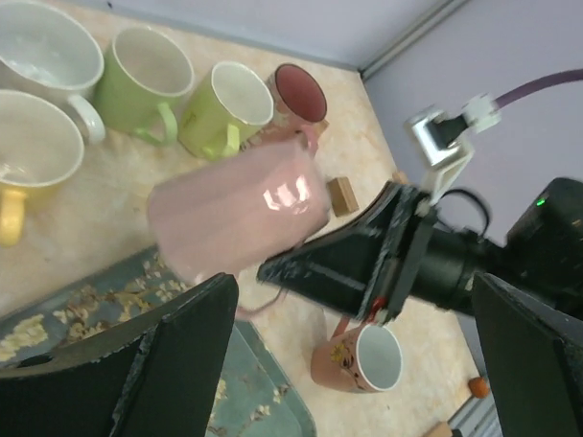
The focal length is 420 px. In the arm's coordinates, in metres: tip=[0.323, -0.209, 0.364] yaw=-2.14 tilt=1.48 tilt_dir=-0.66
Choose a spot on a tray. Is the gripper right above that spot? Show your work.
Tray: at (260, 424)
Where the gripper would land: (85, 406)
Gap right in the picture ≈ 0.180 m
Gap up in the picture ≈ 0.003 m
Picture right, in the arm's axes = (cos(yaw), sin(yaw)) = (cos(-2.14), sin(-2.14)) = (-0.539, -0.842)
Picture up, in the arm's axes = (-sin(yaw), cos(yaw)) = (0.842, -0.539)
Move = gap right · picture right + gap up · picture up = 0.180 · (-0.539, -0.842) + 0.003 · (0.842, -0.539) = (-0.094, -0.153) m
New position = tip + move = (0.323, -0.209) + (-0.094, -0.153) = (0.229, -0.362) m
Length of the move = √((-0.094)² + (-0.153)²) = 0.180 m
Lined up (within 0.02 m)? 0.180 ≥ 0.02, so no
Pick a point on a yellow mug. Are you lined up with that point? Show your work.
Yellow mug: at (14, 144)
Where the gripper would land: (85, 406)
Gap right in the picture ≈ -0.130 m
Gap up in the picture ≈ 0.188 m
Picture right, in the arm's axes = (cos(yaw), sin(yaw)) = (cos(-2.14), sin(-2.14)) = (-0.539, -0.842)
Picture up, in the arm's axes = (-sin(yaw), cos(yaw)) = (0.842, -0.539)
Move = gap right · picture right + gap up · picture up = -0.130 · (-0.539, -0.842) + 0.188 · (0.842, -0.539) = (0.228, 0.008) m
New position = tip + move = (0.323, -0.209) + (0.228, 0.008) = (0.551, -0.201) m
Length of the move = √(0.228² + 0.008²) = 0.228 m
Lined up (within 0.02 m)? 0.228 ≥ 0.02, so no
